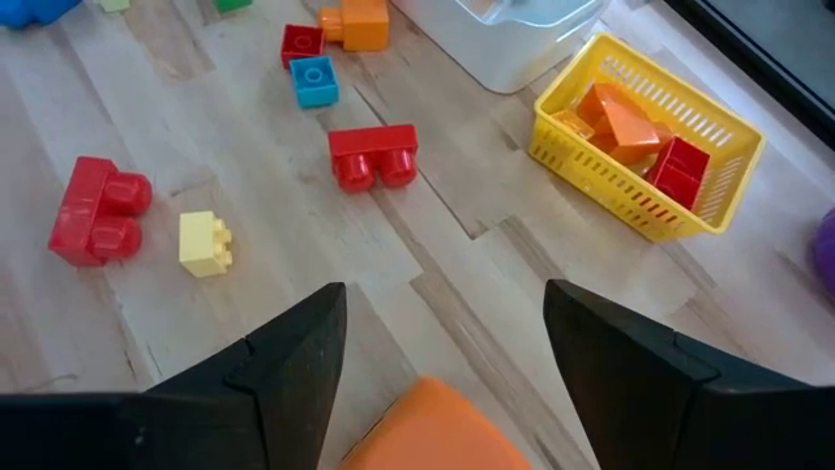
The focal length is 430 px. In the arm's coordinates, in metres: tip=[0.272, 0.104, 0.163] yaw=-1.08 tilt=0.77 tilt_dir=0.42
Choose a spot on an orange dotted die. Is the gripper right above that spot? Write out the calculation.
Orange dotted die: pixel (418, 424)
Going straight down, the gripper lands at: (412, 373)
Offset right in the image ≈ -0.003 m
Offset up in the image ≈ -0.029 m
Image right, in the arm's axes = (cos(yaw), sin(yaw)) = (cos(-1.08), sin(-1.08)) = (0.471, -0.882)
Image up, in the arm's axes = (-sin(yaw), cos(yaw)) = (0.882, 0.471)
Move = offset right * image right + offset up * image up = -0.003 * (0.471, -0.882) + (-0.029) * (0.882, 0.471) = (-0.027, -0.011) m
Target = tip + move = (0.272, 0.104) + (-0.027, -0.011) = (0.245, 0.093) m
Distance to move = sqrt((-0.027)^2 + (-0.011)^2) = 0.029 m
Lined up (within 0.02 m)? 0.029 >= 0.02, so no
